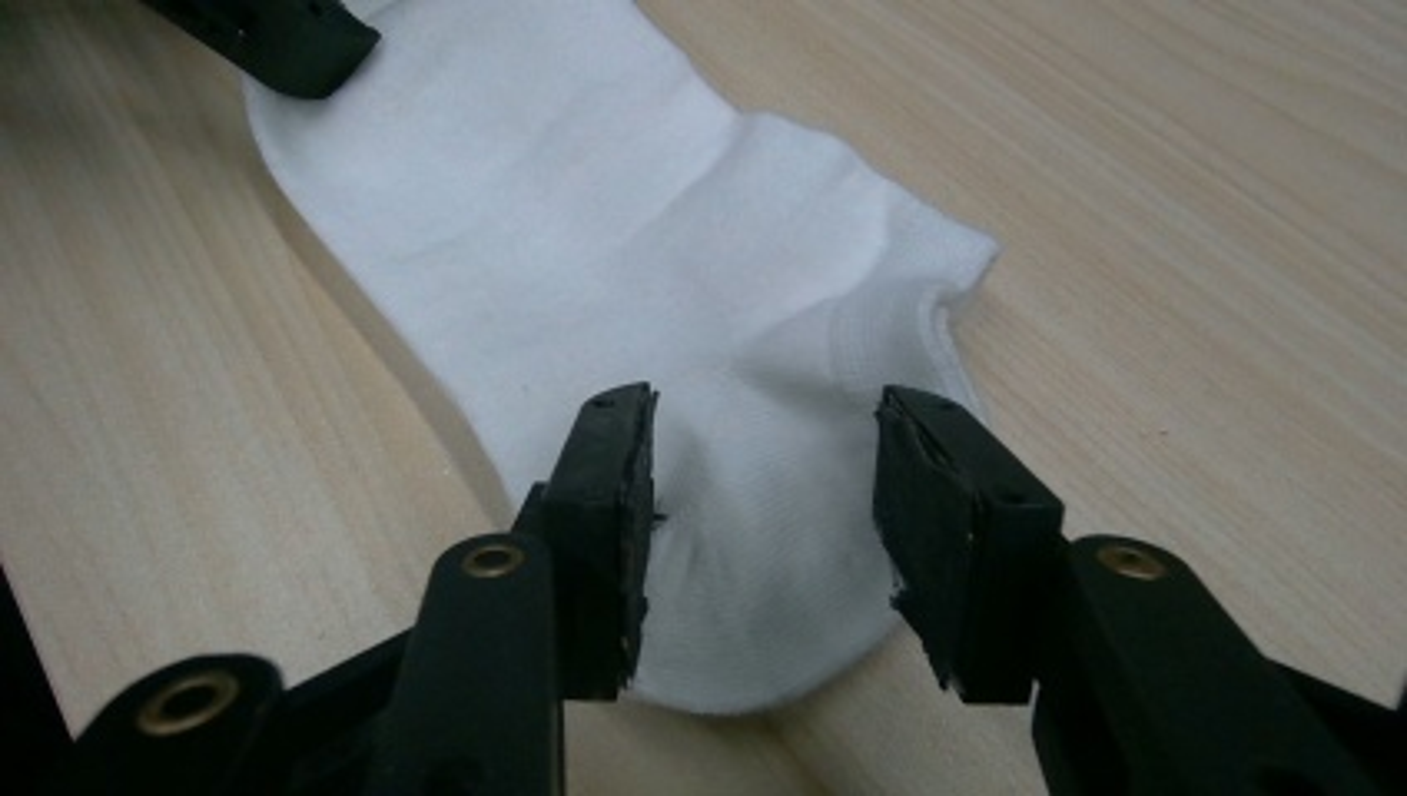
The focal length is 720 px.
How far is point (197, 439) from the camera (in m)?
0.125
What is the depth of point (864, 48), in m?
0.168
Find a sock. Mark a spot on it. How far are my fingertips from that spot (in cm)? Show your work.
Where the fingertips would meet: pixel (759, 439), depth ≈ 11.2 cm
Sock: pixel (665, 213), depth ≈ 13.1 cm
Ahead = object depth - fingertip depth = 13.1 - 11.2 = 1.9 cm
Right of the fingertips ≈ -1.6 cm
Down from the fingertips ≈ -4.0 cm
Straight-line distance = sqrt(ahead^2 + right^2 + down^2) = sqrt(1.9^2 + (-1.6)^2 + (-4.0)^2) = 4.7 cm
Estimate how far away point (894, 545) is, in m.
0.087
